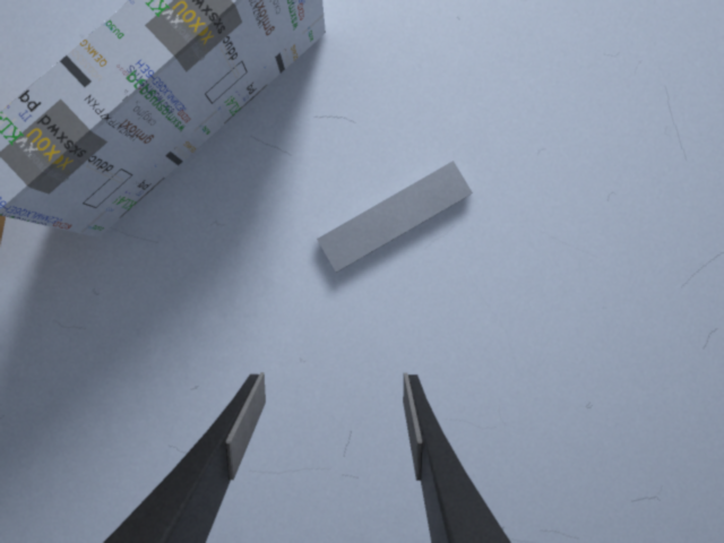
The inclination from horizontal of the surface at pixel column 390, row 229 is 0 degrees.
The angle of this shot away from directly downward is 3 degrees.
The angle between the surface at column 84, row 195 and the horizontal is 90 degrees.
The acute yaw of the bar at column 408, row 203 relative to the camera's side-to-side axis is 30 degrees.
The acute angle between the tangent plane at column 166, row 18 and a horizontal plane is 0 degrees.
